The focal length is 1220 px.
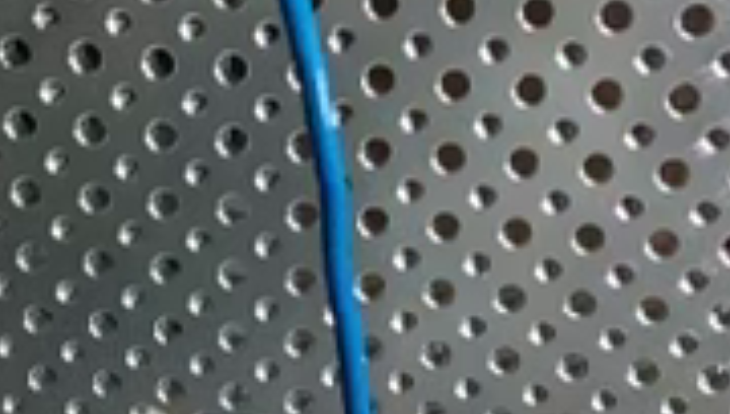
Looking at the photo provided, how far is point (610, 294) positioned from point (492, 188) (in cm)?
4.5

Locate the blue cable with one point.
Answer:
(318, 99)

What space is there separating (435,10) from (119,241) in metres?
0.11

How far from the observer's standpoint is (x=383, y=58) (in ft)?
1.08

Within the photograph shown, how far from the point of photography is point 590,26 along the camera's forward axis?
31.9 cm

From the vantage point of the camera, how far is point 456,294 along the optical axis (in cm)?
34.8

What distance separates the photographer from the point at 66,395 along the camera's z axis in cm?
37.6

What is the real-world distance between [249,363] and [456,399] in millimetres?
63

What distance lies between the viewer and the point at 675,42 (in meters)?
0.32

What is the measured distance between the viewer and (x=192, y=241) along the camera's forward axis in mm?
355

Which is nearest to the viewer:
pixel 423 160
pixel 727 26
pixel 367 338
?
pixel 727 26

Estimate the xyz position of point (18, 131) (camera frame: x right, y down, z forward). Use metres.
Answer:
(-0.098, -0.021, 0.351)

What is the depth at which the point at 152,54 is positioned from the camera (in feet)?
1.11

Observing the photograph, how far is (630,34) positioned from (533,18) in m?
0.03

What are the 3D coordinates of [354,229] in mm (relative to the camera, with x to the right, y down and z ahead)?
(-3, 6, 345)

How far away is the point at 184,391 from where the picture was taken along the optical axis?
0.37 metres

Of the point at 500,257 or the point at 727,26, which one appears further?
the point at 500,257
